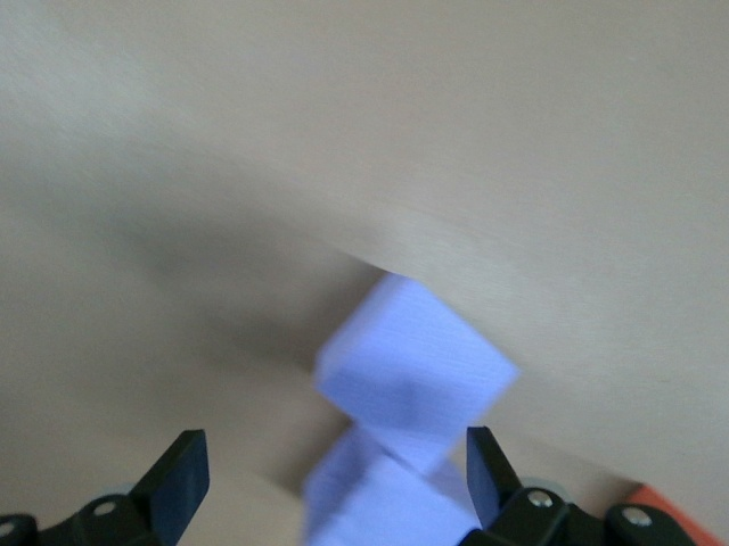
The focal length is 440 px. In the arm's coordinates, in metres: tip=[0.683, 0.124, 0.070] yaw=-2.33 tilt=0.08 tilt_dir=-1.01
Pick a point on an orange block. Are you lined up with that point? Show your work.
Orange block: at (646, 495)
Where the gripper would land: (339, 417)
Offset right in the image ≈ 0.169 m
Offset up in the image ≈ -0.069 m
Image right, in the arm's axes = (cos(yaw), sin(yaw)) = (cos(-2.33), sin(-2.33)) = (-0.688, -0.725)
Image up, in the arm's axes = (-sin(yaw), cos(yaw)) = (0.725, -0.688)
Move = offset right × image right + offset up × image up = 0.169 × (-0.688, -0.725) + (-0.069) × (0.725, -0.688) = (-0.166, -0.075) m
Goal = tip + move = (0.683, 0.124) + (-0.166, -0.075) = (0.517, 0.049) m
Distance to move = √((-0.166)² + (-0.075)²) = 0.182 m
Lined up (within 0.02 m)? 0.182 ≥ 0.02, so no
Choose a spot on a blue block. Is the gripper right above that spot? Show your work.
Blue block: at (411, 372)
Where the gripper would land: (339, 417)
Offset right in the image ≈ 0.030 m
Offset up in the image ≈ 0.018 m
Image right, in the arm's axes = (cos(yaw), sin(yaw)) = (cos(-2.33), sin(-2.33)) = (-0.688, -0.725)
Image up, in the arm's axes = (-sin(yaw), cos(yaw)) = (0.725, -0.688)
Move = offset right × image right + offset up × image up = 0.030 × (-0.688, -0.725) + 0.018 × (0.725, -0.688) = (-0.008, -0.034) m
Goal = tip + move = (0.683, 0.124) + (-0.008, -0.034) = (0.675, 0.090) m
Distance to move = √((-0.008)² + (-0.034)²) = 0.035 m
Lined up (within 0.02 m)? 0.035 ≥ 0.02, so no
